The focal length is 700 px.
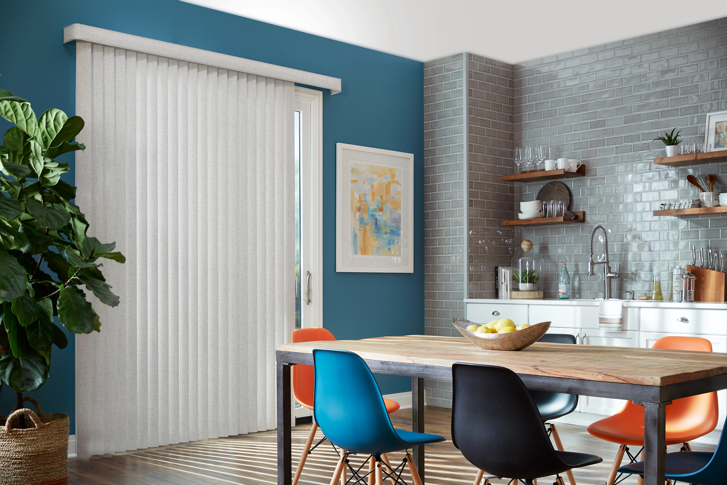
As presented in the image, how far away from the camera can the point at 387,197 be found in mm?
5695

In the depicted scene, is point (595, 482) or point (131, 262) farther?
point (131, 262)

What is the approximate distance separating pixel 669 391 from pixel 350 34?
13.3 feet

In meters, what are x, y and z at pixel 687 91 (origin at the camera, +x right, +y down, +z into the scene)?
(2.33, -1.08, 5.05)

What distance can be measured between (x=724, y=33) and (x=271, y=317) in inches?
146

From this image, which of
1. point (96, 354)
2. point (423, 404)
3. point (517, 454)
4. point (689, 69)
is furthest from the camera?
point (689, 69)

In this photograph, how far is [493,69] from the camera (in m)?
5.92

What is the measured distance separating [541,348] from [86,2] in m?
3.33

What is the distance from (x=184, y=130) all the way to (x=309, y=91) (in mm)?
1106

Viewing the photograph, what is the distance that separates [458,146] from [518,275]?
1158 mm

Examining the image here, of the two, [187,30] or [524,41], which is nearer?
[187,30]

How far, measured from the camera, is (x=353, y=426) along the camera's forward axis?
257cm

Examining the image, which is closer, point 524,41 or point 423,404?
point 423,404

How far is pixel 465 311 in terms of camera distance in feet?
18.5

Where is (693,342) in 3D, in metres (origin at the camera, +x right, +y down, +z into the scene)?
(1.42, 0.43, 3.02)

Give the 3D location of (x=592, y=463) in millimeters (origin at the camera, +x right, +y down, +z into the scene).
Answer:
(731, 706, 2242)

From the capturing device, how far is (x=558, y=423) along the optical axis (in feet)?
16.8

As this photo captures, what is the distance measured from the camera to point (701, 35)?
4.98 meters

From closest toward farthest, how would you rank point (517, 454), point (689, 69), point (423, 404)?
point (517, 454) → point (423, 404) → point (689, 69)

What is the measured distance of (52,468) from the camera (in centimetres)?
335

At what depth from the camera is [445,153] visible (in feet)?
19.1

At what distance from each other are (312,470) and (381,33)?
3235mm

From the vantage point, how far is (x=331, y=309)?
5332 mm
